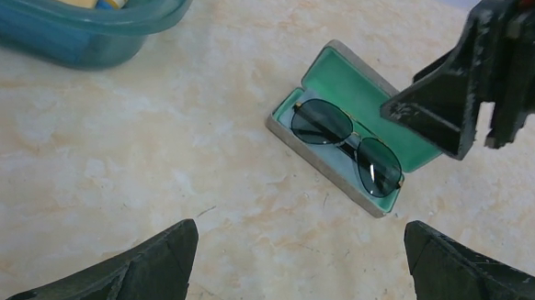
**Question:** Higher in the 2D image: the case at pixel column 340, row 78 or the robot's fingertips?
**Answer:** In the 2D image, the case at pixel column 340, row 78 appears higher than the robot's fingertips.

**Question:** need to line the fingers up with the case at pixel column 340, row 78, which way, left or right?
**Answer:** I'd say right.

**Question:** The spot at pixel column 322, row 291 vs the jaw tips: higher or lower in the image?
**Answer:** The spot at pixel column 322, row 291 is lower in the image.

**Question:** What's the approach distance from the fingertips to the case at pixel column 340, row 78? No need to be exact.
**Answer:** Around 9 inches to go.

